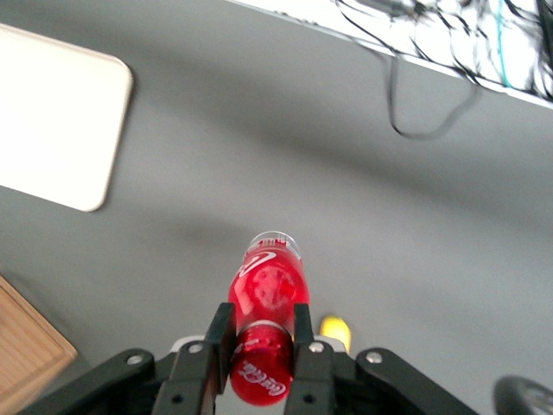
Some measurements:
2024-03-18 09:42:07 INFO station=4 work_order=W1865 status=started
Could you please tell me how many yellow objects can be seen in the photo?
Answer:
Just one.
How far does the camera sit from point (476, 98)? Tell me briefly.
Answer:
Roughly 535 millimetres.
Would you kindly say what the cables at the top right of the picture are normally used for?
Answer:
Cables like these are normally used to carry electrical power or data between devices.
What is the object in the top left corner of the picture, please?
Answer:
It is a flat, pale panel or tray-like object with rounded corners.
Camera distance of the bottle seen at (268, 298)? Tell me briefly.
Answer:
About 169 millimetres from the camera.
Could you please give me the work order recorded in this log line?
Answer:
The work order recorded is W1865.
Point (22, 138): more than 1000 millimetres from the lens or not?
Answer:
No
